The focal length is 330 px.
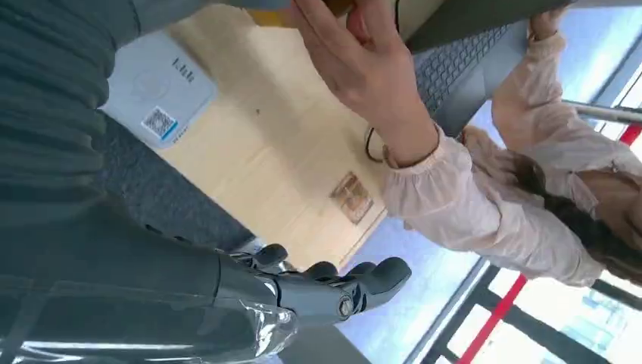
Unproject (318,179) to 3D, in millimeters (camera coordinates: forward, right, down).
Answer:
(466, -5, -7)

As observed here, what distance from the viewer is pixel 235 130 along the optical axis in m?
0.361

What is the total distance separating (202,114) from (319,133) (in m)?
0.161

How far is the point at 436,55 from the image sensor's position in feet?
1.629

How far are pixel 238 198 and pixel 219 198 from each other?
0.078 feet

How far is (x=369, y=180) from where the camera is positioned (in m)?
0.538

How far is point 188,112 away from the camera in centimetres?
29.7

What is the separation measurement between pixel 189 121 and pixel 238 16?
0.117 m

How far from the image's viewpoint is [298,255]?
49.2 centimetres

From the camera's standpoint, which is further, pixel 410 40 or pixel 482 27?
pixel 410 40

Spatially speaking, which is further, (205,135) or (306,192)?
(306,192)

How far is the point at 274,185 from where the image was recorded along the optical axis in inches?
16.55

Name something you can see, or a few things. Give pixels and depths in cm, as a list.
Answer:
- card (352, 197): 52.5 cm

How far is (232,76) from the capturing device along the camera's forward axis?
13.35 inches

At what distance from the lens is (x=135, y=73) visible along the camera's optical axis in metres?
0.263

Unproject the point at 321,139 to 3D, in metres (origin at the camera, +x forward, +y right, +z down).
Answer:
(0.446, -0.001, -0.060)

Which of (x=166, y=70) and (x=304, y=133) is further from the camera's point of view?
(x=304, y=133)

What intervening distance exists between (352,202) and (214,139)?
0.838 ft
